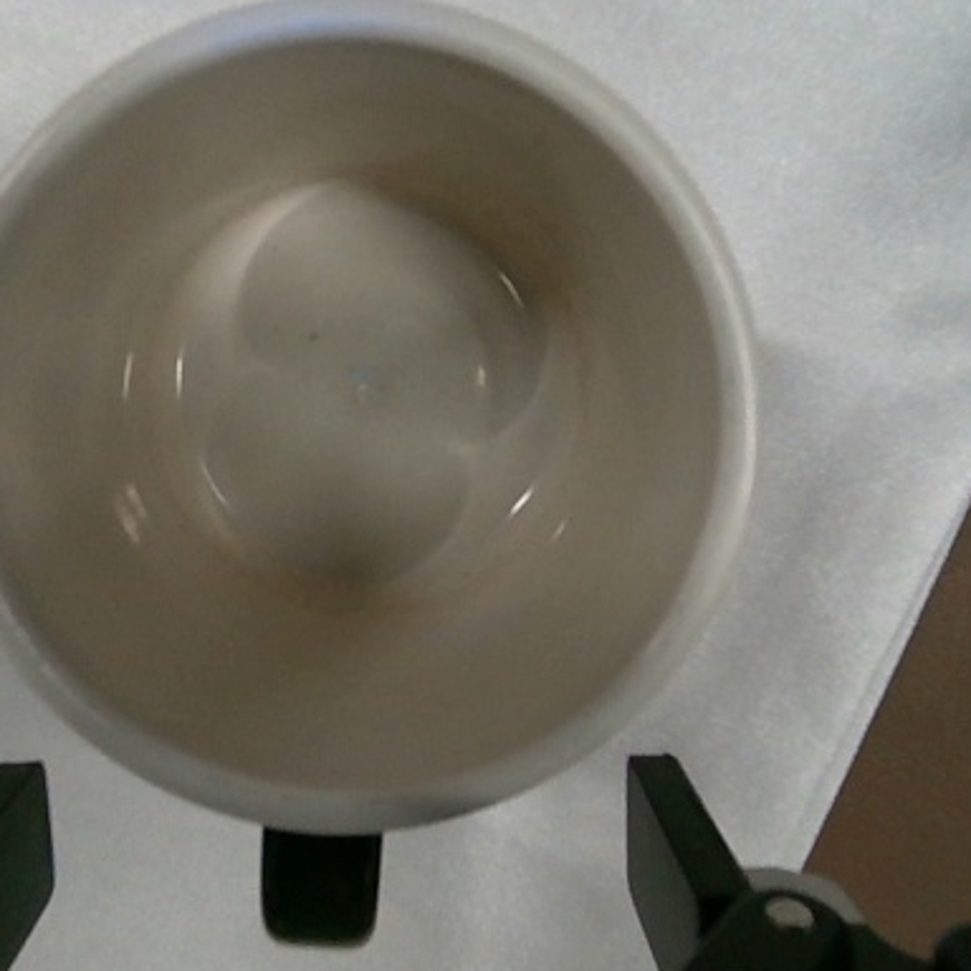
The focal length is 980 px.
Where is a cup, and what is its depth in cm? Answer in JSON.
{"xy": [345, 448], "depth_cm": 19.5}
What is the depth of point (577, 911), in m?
0.197
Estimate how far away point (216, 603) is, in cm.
17.6
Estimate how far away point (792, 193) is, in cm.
19.2
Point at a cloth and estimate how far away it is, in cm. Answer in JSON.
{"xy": [901, 31], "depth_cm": 18.9}
